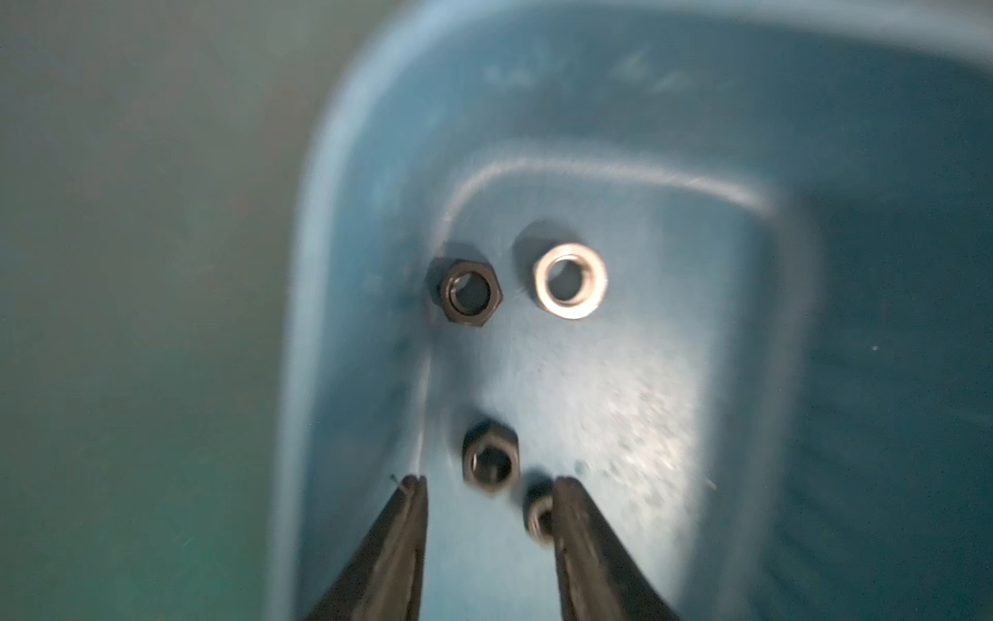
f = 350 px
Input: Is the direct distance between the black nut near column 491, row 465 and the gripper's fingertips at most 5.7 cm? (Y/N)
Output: Y
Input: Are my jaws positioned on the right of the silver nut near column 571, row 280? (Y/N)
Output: N
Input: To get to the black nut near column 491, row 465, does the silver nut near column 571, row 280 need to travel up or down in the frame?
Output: down
